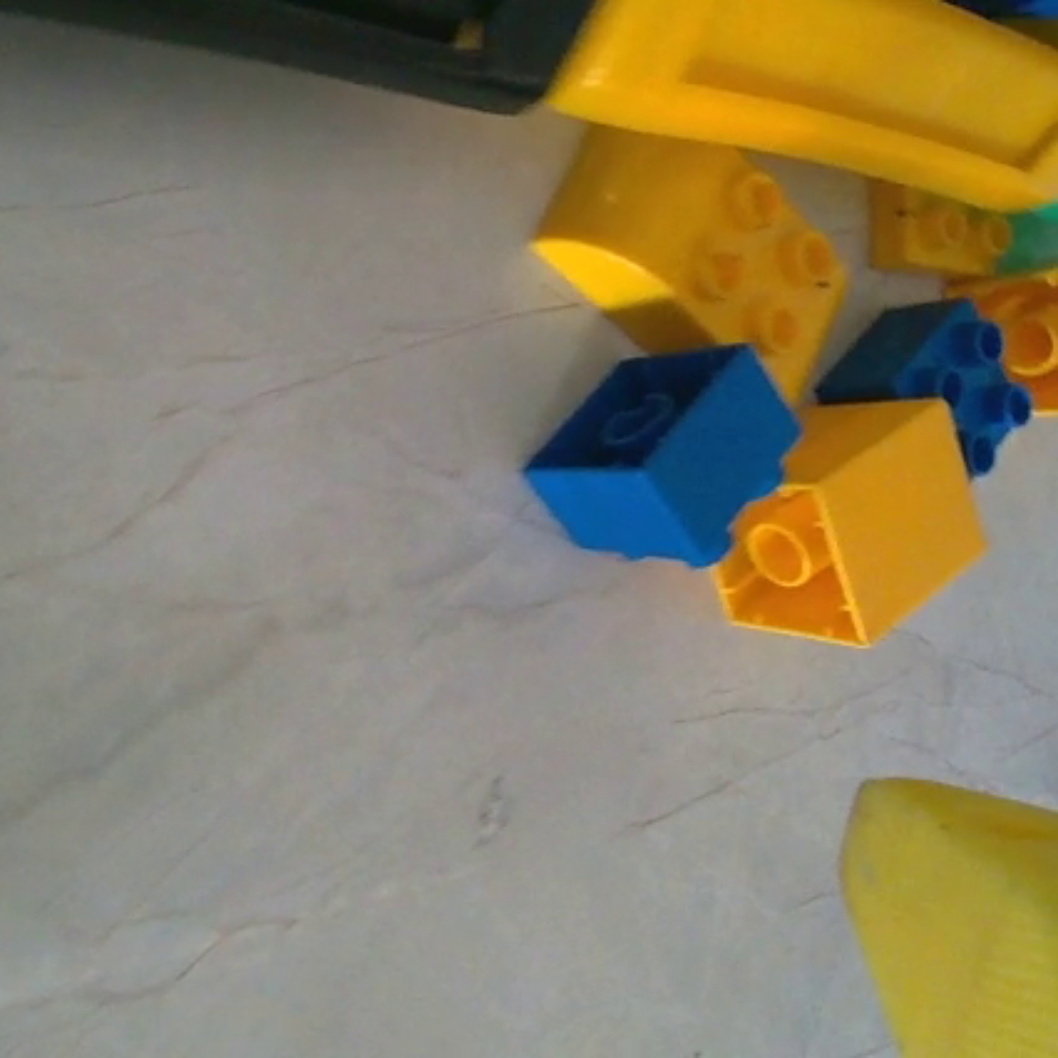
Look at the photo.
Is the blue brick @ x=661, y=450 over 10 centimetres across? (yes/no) no
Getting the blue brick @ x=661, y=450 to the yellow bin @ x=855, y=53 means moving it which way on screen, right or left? right
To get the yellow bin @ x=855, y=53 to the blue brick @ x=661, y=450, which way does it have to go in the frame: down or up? down
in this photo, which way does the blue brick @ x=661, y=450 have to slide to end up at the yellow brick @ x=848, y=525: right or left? right
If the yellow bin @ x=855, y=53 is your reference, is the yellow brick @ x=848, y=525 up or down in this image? down
